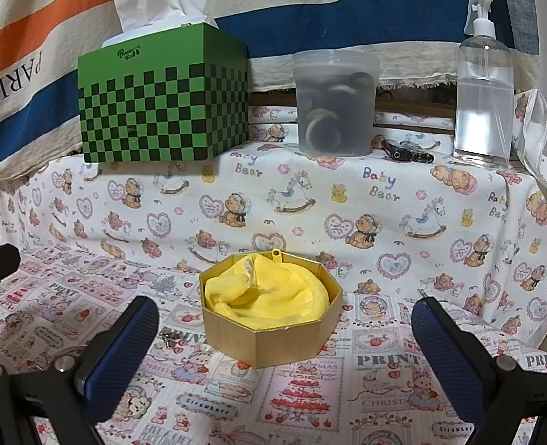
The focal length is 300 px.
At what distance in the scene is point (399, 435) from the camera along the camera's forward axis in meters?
0.141

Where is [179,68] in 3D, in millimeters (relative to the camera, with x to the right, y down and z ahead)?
(-87, -140, 240)

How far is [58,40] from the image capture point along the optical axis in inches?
10.61

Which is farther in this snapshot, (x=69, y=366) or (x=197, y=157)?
(x=197, y=157)

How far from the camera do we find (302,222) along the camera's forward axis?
295mm

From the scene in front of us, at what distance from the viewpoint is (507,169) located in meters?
0.236

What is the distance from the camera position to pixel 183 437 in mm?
147

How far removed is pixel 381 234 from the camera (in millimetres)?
280

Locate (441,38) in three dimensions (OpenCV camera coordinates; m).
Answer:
(0.191, -0.210, 0.255)

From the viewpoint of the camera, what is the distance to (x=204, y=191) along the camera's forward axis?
303 millimetres

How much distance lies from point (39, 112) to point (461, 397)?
1.653 ft

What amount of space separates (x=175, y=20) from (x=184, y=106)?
0.116 m

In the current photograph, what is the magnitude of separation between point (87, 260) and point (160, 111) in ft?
0.799

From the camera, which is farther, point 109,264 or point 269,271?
point 109,264

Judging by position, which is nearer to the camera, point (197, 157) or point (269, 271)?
point (197, 157)

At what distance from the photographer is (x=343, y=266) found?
0.301 m

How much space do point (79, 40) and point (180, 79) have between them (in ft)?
0.698

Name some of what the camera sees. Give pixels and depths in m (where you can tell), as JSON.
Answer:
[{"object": "clear plastic tub", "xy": [335, 102]}, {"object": "octagonal gold cardboard box", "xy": [274, 332], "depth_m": 0.203}, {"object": "spray bottle", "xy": [484, 92], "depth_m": 0.240}]
